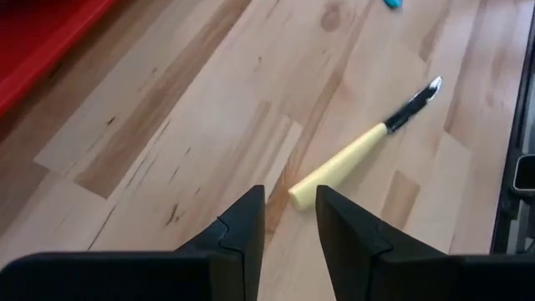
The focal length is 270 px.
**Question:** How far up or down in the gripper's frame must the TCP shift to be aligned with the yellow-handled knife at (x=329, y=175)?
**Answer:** 2.9 cm down.

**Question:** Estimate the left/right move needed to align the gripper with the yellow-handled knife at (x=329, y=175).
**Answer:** 3.5 cm to the right.

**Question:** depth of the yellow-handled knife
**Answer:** Roughly 20.3 cm.

